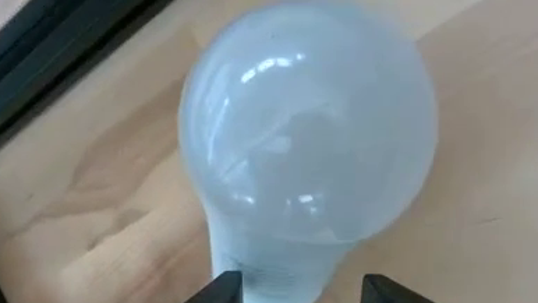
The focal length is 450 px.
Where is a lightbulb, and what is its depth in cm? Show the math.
Pixel: (307, 144)
Edge pixels: (201, 200), (436, 139)
Size in pixels = √((436 − 201)² + (200 − 139)²) = 243 px
Actual size ≈ 5.2 cm
Distance from the camera = focal length × actual size ÷ size in pixels = 450 × 5.2 ÷ 243 = 9.6 cm
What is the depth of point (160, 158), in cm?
14.2
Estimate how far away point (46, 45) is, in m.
0.135
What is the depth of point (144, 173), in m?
0.145
